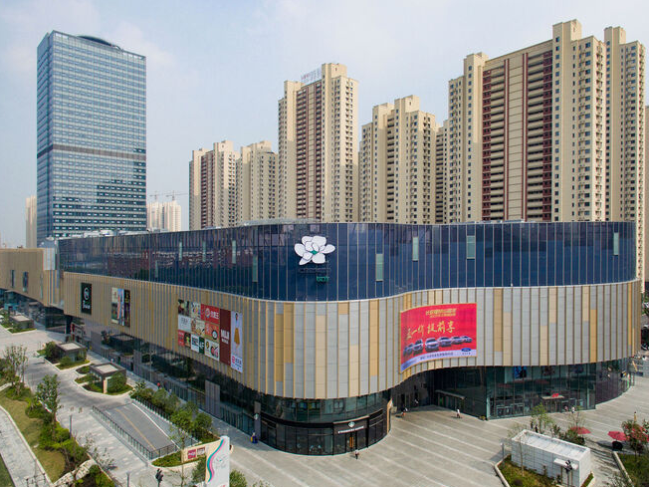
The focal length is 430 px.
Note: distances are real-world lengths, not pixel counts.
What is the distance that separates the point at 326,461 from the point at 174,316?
2902 centimetres

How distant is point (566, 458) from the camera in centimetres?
3404

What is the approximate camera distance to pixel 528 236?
157 ft

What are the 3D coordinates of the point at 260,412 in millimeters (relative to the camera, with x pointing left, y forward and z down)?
(6644, 44776, 17660)

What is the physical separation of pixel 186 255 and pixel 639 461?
5308 centimetres

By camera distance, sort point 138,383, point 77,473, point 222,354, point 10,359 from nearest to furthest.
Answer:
point 77,473 → point 222,354 → point 138,383 → point 10,359

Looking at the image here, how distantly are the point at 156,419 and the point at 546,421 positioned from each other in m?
42.6

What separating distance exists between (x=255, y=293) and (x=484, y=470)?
26.9 meters

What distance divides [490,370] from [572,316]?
450 inches

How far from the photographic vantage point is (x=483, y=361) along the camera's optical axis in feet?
158

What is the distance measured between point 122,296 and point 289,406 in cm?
4208

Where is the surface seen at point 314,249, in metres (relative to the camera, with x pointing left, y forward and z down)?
(0.95, 40.73, 0.61)

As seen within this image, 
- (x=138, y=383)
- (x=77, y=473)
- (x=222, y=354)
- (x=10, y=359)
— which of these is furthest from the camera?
(x=10, y=359)

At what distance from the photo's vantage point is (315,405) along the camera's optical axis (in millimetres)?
41110

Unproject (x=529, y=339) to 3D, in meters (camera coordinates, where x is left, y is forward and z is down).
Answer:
(-23.44, 47.88, 10.99)

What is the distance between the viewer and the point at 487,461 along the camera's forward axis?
3870 cm

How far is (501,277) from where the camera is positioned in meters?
48.5

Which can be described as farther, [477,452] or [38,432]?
[38,432]

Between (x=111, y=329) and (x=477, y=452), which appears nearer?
(x=477, y=452)

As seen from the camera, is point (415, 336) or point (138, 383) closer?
point (415, 336)

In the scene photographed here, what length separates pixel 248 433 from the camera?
46.5 m

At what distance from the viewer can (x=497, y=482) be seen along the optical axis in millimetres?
35192

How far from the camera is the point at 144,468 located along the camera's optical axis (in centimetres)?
4116
